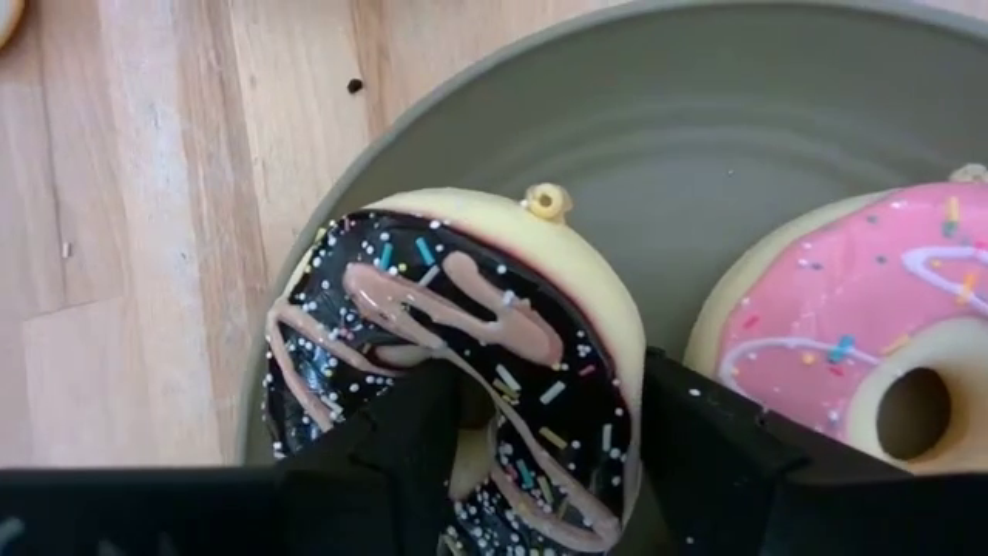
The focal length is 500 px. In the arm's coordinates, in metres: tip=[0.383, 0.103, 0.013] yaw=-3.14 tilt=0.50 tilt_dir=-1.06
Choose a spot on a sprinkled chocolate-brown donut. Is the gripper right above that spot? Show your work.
Sprinkled chocolate-brown donut: pixel (462, 334)
Spot straight below the gripper: (544, 365)
Offset right in the picture ≈ -0.008 m
Offset up in the picture ≈ 0.007 m
Picture right, in the arm's axes = (cos(yaw), sin(yaw)) = (cos(-3.14), sin(-3.14)) = (-1.000, -0.002)
Picture up, in the arm's axes = (-sin(yaw), cos(yaw)) = (0.002, -1.000)
Move = offset right · picture right + offset up · picture up = -0.008 · (-1.000, -0.002) + 0.007 · (0.002, -1.000) = (0.008, -0.007) m
New position = tip + move = (0.383, 0.103) + (0.008, -0.007) = (0.391, 0.096) m
Length of the move = √(0.008² + (-0.007)²) = 0.011 m
Lined up (within 0.02 m)? 0.011 < 0.02, so yes
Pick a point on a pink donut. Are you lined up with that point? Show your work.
Pink donut: pixel (865, 334)
Spot straight below the gripper: (544, 365)
Offset right in the picture ≈ 0.056 m
Offset up in the picture ≈ 0.008 m
Picture right, in the arm's axes = (cos(yaw), sin(yaw)) = (cos(-3.14), sin(-3.14)) = (-1.000, -0.002)
Picture up, in the arm's axes = (-sin(yaw), cos(yaw)) = (0.002, -1.000)
Move = offset right · picture right + offset up · picture up = 0.056 · (-1.000, -0.002) + 0.008 · (0.002, -1.000) = (-0.056, -0.008) m
New position = tip + move = (0.383, 0.103) + (-0.056, -0.008) = (0.327, 0.095) m
Length of the move = √((-0.056)² + (-0.008)²) = 0.057 m
Lined up (within 0.02 m)? 0.057 ≥ 0.02, so no
